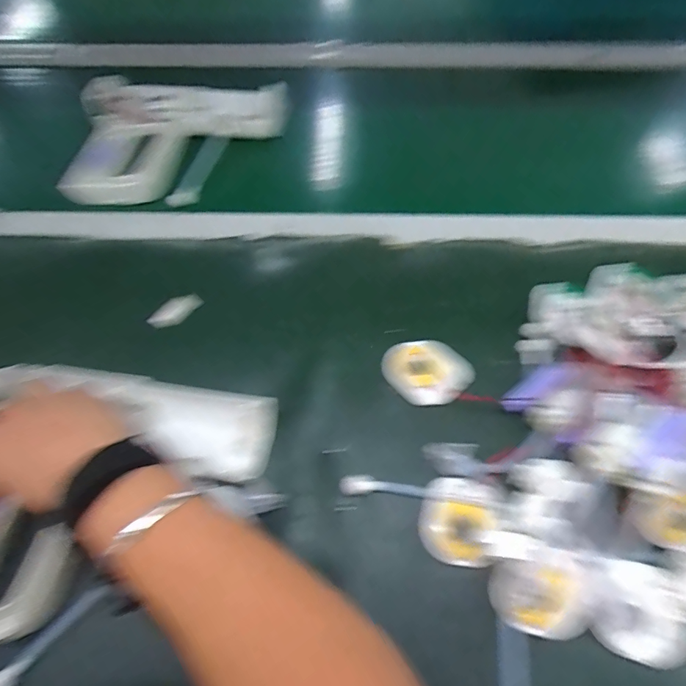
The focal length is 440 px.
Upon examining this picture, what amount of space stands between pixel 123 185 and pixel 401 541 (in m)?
0.454

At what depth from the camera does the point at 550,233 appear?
1.548ft

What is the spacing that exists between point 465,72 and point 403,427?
681 mm

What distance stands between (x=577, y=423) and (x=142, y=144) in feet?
1.782

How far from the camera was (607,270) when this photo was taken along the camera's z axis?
1.401 feet

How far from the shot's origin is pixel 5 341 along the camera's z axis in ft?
1.337

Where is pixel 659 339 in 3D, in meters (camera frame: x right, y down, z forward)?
(0.259, -0.003, 0.361)

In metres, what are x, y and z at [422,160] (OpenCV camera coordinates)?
(0.156, -0.356, 0.862)

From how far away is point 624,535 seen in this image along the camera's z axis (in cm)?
30.9

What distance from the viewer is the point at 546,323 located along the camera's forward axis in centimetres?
39.3

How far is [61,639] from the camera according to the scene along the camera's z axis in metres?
0.289

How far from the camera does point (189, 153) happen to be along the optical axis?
0.511 metres

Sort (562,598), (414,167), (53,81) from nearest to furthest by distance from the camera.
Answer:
(562,598) < (53,81) < (414,167)

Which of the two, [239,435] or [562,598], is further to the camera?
[239,435]

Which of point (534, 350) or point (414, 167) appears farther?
point (414, 167)

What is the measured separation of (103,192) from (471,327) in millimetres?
408

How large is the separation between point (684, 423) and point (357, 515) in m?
0.234

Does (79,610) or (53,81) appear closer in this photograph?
(79,610)

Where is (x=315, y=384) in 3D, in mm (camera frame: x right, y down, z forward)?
(-24, 37, 390)

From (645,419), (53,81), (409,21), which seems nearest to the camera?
(645,419)

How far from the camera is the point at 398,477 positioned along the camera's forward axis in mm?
343

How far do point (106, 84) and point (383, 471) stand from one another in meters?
0.544

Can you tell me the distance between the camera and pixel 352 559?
323mm
